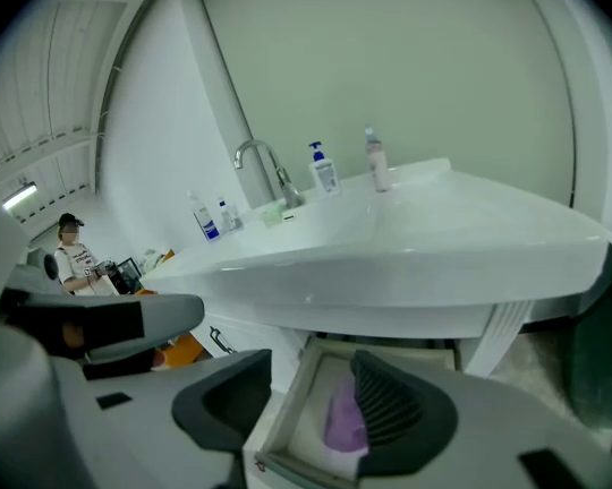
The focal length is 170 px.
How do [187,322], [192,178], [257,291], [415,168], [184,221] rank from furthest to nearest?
[184,221]
[192,178]
[415,168]
[257,291]
[187,322]

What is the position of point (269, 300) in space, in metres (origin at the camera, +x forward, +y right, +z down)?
(0.171, -0.039, 0.058)

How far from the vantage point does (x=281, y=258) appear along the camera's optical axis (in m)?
0.148

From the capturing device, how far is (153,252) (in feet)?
5.121

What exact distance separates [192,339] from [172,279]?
0.904 metres

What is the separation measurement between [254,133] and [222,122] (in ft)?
0.544

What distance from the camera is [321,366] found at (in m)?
0.294

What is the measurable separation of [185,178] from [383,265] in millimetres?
1145

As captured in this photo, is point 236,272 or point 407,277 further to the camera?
point 236,272

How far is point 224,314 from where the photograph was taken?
0.332 metres

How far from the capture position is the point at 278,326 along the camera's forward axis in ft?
0.872

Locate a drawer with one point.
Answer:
(300, 465)

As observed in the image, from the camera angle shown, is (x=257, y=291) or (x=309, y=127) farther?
(x=309, y=127)

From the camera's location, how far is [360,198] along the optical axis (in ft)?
1.571

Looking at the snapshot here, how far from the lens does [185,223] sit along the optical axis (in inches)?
41.81

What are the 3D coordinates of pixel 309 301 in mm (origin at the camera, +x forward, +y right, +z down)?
(146, 3, 51)

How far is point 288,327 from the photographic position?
0.273 meters
